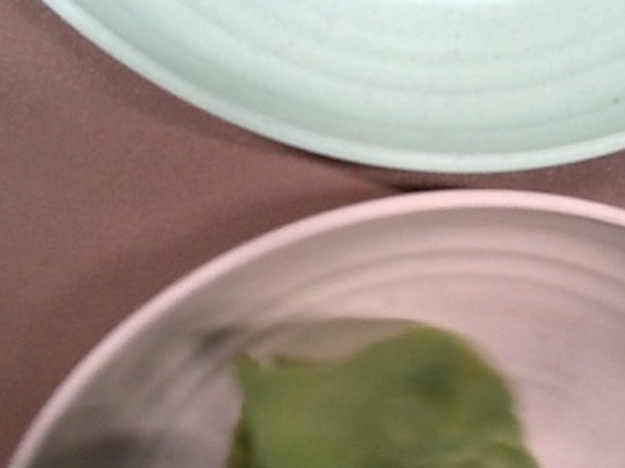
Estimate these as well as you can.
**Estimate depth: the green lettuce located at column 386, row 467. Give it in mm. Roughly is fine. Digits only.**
132

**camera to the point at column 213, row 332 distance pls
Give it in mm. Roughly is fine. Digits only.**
144

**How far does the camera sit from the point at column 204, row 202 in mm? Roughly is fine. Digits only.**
148

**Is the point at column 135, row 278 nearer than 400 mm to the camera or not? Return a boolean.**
true

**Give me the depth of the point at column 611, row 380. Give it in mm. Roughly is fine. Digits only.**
145

